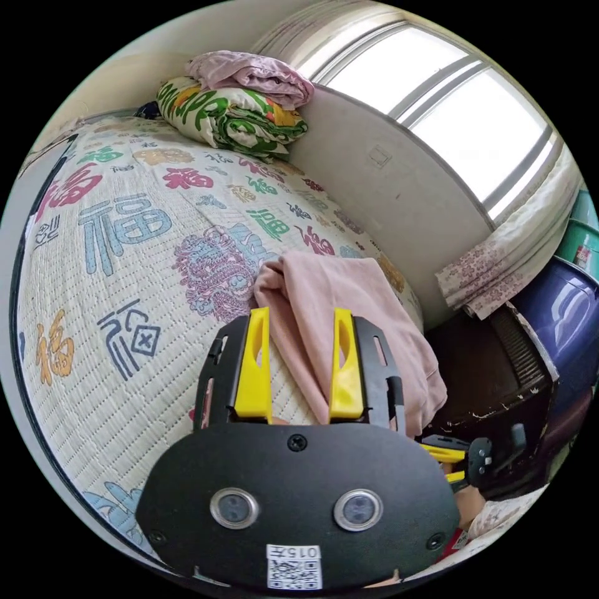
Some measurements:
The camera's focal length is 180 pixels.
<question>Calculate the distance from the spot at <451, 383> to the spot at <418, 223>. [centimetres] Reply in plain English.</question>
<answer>I'd say 84.2 centimetres.</answer>
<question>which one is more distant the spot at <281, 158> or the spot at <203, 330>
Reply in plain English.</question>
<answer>The spot at <281, 158>, it's more distant.</answer>
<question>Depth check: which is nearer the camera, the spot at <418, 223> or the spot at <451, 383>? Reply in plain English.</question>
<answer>The spot at <451, 383>.</answer>
